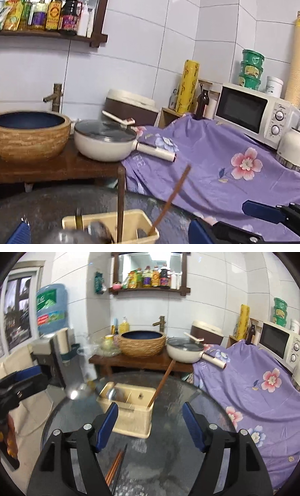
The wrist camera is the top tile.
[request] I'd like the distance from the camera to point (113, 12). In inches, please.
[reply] 44.3in
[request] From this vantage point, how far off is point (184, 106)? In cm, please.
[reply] 135.8cm
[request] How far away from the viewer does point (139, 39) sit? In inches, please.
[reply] 50.0in
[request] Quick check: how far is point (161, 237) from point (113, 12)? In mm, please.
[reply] 1191mm
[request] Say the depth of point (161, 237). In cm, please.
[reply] 49.8cm
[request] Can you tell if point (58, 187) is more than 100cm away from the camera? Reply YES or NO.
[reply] NO
